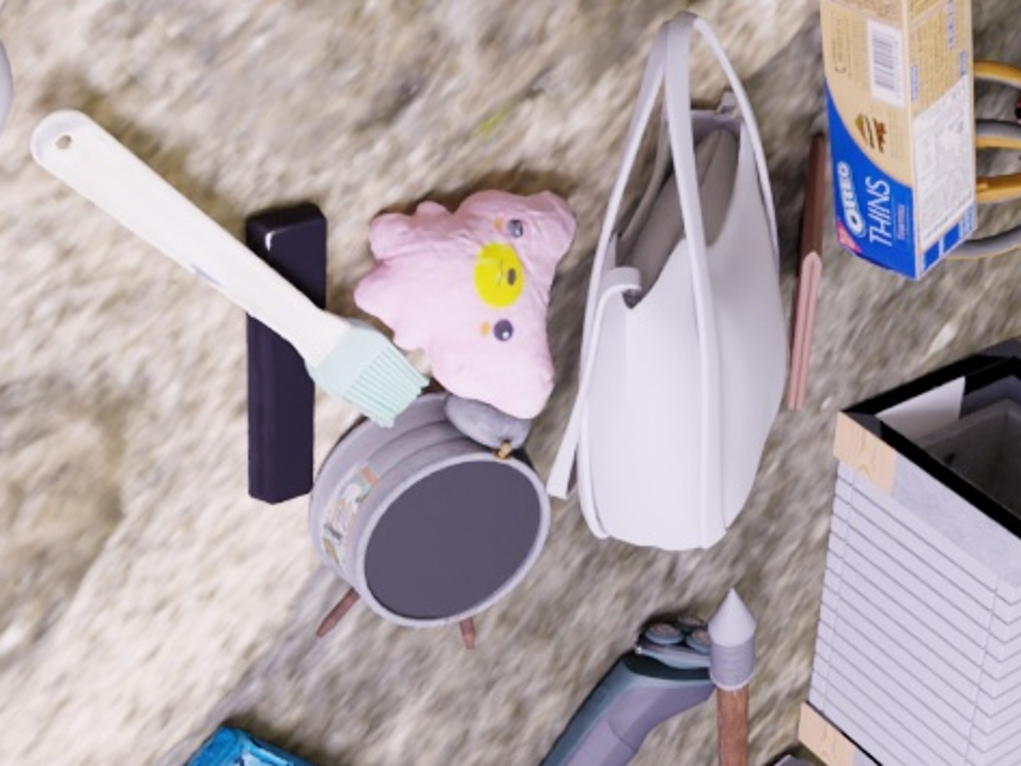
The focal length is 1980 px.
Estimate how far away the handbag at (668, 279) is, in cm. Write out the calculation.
Edge pixels: (706, 21), (600, 537)
True size across the line of sight ~ 23.1 cm
Size in the image = sqrt((706 - 600)**2 + (537 - 21)**2) = 527 px
Distance from the camera = focal length * true size / size in the image = 1980 * 23.1 / 527 = 86.8 cm
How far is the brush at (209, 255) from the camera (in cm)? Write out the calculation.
Edge pixels: (34, 127), (411, 404)
True size across the line of sight ~ 18.0 cm
Size in the image = sqrt((411 - 34)**2 + (404 - 127)**2) = 468 px
Distance from the camera = focal length * true size / size in the image = 1980 * 18.0 / 468 = 76.2 cm
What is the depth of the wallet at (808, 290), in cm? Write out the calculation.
Edge pixels: (823, 135), (796, 410)
True size across the line of sight ~ 13.3 cm
Size in the image = sqrt((823 - 796)**2 + (410 - 135)**2) = 276 px
Distance from the camera = focal length * true size / size in the image = 1980 * 13.3 / 276 = 95.4 cm
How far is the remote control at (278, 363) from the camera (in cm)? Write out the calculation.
Edge pixels: (284, 204), (284, 502)
True size across the line of sight ~ 12.3 cm
Size in the image = 502 - 204 = 298 px
Distance from the camera = focal length * true size / size in the image = 1980 * 12.3 / 298 = 81.7 cm
